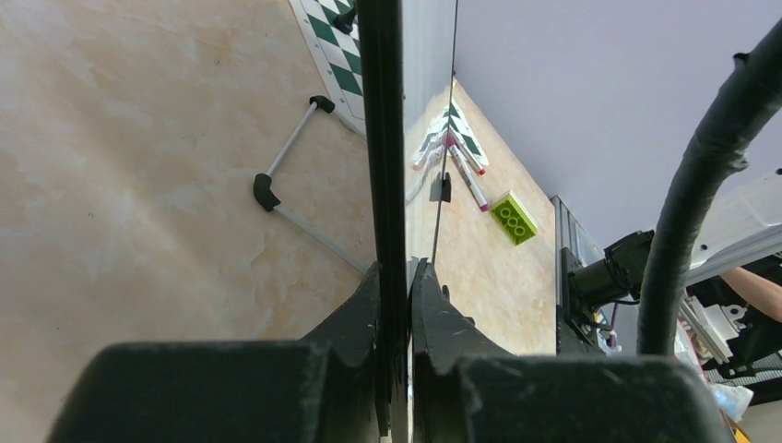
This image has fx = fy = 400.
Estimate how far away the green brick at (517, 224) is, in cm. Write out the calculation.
True span ≈ 6.8 cm
Edge pixels: (499, 199), (528, 239)
Span in the image = √((528 - 499)² + (239 - 199)²) = 49 px
Depth = focal length × true span / span in the image = 400 × 6.8 / 49 = 55.5 cm
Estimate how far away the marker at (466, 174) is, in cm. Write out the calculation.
True span ≈ 10.4 cm
Edge pixels: (451, 144), (485, 210)
Span in the image = √((485 - 451)² + (210 - 144)²) = 74 px
Depth = focal length × true span / span in the image = 400 × 10.4 / 74 = 56.2 cm
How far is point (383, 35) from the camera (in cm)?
6.4
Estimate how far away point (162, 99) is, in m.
0.243
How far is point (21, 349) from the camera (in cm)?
14.3
